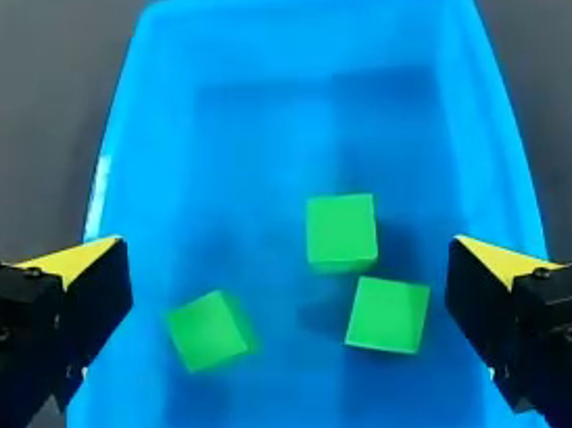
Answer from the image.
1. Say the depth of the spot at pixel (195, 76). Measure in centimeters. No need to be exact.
25 cm.
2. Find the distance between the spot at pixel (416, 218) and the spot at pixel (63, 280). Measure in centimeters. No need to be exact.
It's about 17 cm.
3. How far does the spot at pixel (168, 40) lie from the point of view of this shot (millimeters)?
Looks like 220 mm.
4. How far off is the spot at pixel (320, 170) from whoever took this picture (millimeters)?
About 233 mm.
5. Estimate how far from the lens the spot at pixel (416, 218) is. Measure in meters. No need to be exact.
It's about 0.21 m away.
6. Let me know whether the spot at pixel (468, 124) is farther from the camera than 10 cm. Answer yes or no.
Yes
